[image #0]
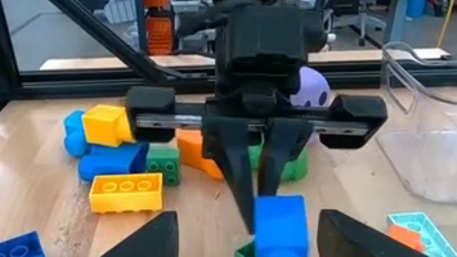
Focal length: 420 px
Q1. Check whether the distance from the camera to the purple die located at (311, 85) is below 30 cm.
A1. no

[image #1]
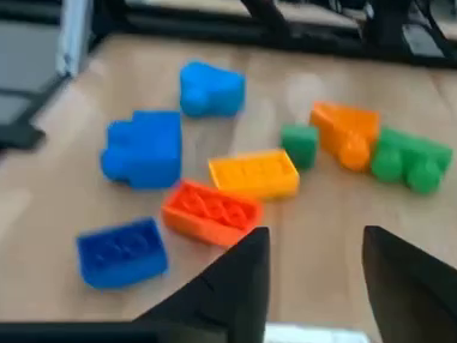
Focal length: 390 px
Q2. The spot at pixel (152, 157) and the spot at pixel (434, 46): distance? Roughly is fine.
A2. 42 cm

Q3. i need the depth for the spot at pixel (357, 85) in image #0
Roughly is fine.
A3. 64 cm

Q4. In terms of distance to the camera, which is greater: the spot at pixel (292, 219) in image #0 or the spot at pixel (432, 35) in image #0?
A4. the spot at pixel (432, 35) in image #0

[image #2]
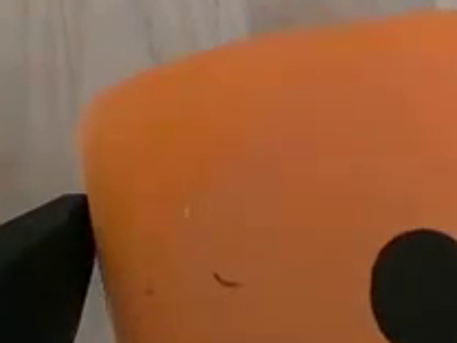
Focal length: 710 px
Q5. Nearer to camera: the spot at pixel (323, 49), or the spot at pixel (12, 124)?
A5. the spot at pixel (323, 49)

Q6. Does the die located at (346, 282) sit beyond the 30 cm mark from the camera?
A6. no

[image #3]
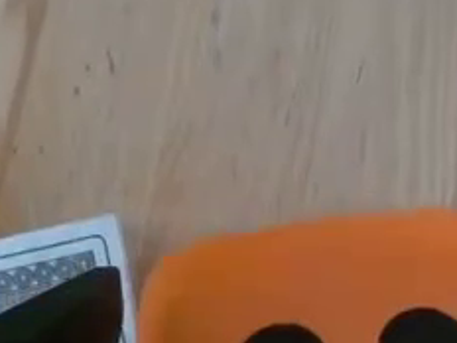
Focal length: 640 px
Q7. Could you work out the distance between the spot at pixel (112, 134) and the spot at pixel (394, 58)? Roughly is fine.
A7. 9 cm

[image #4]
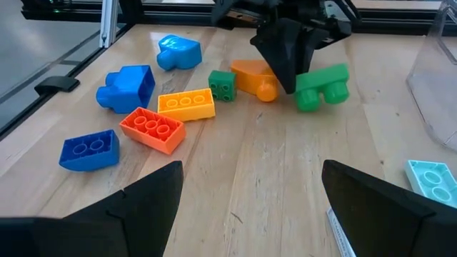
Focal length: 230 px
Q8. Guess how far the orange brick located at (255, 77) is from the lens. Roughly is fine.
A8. 29 cm

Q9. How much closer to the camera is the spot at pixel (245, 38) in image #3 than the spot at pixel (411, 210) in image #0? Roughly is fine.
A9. 17 cm

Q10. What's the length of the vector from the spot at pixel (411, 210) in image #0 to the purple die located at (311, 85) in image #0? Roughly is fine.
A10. 16 cm

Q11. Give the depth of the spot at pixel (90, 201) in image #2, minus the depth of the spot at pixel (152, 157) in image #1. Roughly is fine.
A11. -19 cm

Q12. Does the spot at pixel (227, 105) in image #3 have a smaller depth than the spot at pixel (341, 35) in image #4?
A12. yes

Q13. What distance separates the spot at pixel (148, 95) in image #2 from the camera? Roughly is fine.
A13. 10 cm

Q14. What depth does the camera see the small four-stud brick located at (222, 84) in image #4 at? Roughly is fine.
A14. 29 cm

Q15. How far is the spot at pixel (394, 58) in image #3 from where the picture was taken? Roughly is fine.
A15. 20 cm

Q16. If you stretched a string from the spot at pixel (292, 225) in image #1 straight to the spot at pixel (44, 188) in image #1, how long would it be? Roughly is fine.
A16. 19 cm

